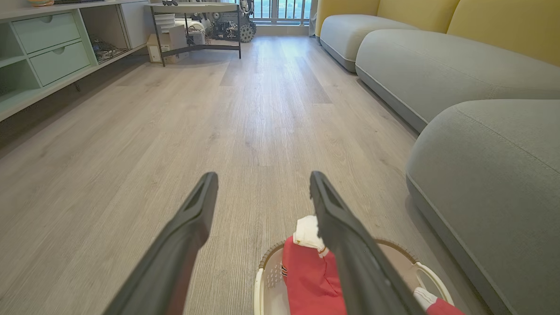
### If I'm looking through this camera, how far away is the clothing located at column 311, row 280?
about 42.8 cm

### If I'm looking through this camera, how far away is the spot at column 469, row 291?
about 52.9 cm

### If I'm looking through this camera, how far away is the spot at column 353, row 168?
about 88.7 cm

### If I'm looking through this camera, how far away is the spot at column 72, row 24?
about 111.3 cm

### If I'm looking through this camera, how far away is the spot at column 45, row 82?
about 100.3 cm

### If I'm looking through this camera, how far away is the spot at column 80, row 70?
about 120.4 cm

